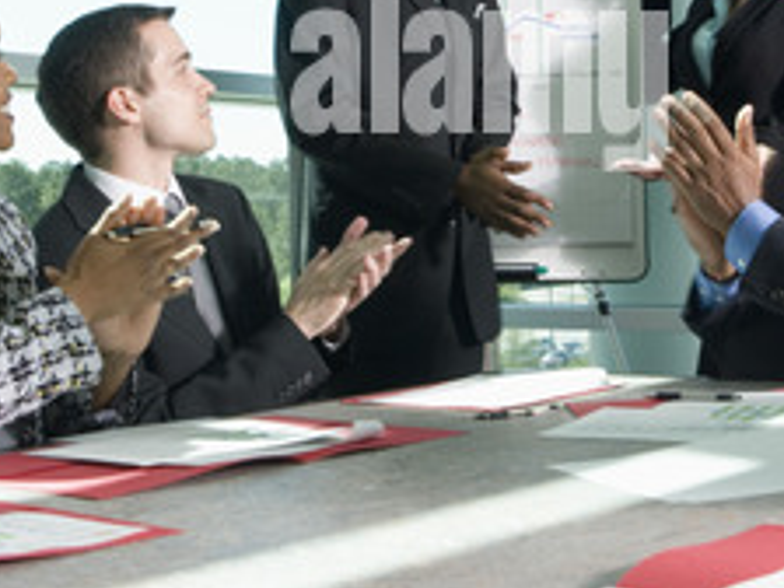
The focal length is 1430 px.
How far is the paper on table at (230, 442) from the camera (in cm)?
142.3
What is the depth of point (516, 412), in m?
1.65
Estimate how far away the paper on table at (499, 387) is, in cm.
186.4
